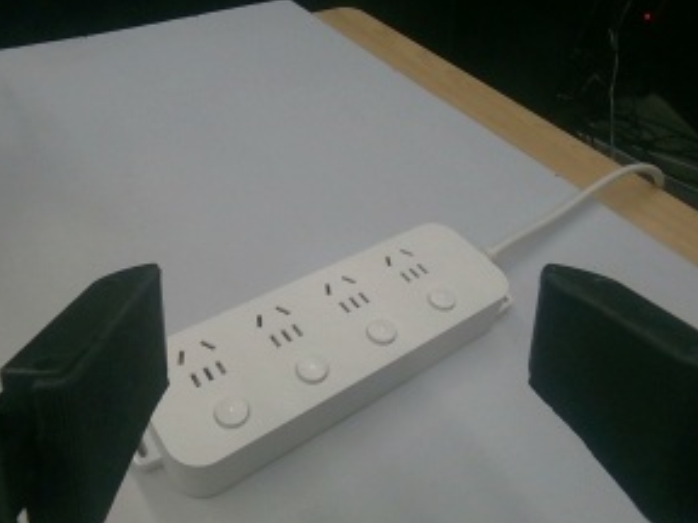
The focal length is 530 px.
What is the depth value of the spot at pixel <694, 483>?
Answer:
0.075 m
I need to know if the strip at <325, 345> is closer than 0.4 m to the camera. Yes or no?
Answer:
Yes
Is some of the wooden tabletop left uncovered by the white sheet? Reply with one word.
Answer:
Yes
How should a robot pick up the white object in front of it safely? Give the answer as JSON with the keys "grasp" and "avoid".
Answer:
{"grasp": "close the fingers on the two long sides of the body, near the middle", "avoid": "pulling on the cord, pressing the round buttons or poking anything into the slots"}
Based on this photo, what's the distance between the strip at <325, 345> and the spot at pixel <173, 211>?
Answer:
0.160 m
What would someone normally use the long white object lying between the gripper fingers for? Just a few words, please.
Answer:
Powering several electrical devices
